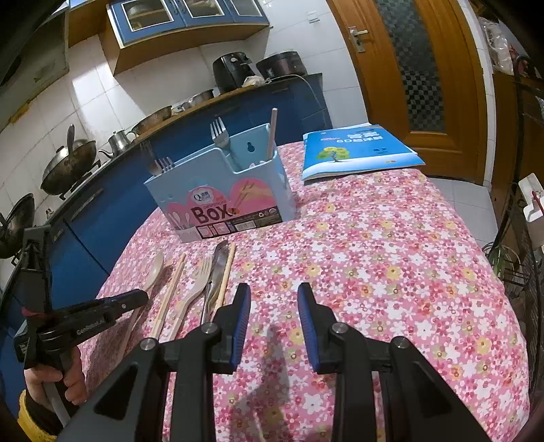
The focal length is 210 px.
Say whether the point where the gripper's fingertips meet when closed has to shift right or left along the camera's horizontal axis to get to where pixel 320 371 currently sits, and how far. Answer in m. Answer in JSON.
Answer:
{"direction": "right", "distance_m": 0.017}

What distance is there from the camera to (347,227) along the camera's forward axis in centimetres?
20.3

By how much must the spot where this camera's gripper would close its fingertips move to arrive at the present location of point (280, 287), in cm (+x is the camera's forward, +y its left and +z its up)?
(5.1, -0.6, -0.8)

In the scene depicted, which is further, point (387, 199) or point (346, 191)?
point (346, 191)

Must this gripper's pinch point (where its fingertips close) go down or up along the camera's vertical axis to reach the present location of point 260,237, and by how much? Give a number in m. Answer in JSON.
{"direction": "up", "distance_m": 0.036}

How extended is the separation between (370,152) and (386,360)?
337 mm

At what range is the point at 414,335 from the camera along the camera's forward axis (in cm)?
10.4

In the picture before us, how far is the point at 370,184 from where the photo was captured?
0.250m

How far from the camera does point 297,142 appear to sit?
49.0cm

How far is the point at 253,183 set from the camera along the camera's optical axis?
0.229 m

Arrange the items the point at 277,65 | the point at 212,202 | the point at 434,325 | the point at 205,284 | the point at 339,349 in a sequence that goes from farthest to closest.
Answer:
the point at 277,65, the point at 212,202, the point at 205,284, the point at 434,325, the point at 339,349

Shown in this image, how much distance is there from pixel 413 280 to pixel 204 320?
18.1cm

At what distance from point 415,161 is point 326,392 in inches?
12.19

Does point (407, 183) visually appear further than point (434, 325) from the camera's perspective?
Yes

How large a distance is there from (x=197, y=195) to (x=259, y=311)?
159 mm

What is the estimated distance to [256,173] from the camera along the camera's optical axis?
22.2cm

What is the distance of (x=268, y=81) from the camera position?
33.63 inches

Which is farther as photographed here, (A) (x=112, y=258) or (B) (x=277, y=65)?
(B) (x=277, y=65)

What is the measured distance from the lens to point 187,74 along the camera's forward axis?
966mm

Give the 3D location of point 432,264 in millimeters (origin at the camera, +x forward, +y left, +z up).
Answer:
(132, -130, -23)

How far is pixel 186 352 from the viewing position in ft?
0.201

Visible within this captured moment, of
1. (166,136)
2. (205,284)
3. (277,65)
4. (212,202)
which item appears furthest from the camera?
(277,65)

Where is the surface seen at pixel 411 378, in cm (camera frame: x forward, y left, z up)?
(4.5, -4.6, -4.7)

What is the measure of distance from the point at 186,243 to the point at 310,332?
0.869ft

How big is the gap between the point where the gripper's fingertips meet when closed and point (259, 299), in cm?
5.2

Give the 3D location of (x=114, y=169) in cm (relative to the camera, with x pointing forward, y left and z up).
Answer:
(50.2, 50.7, 21.5)

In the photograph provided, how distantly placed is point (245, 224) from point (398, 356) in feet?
0.756
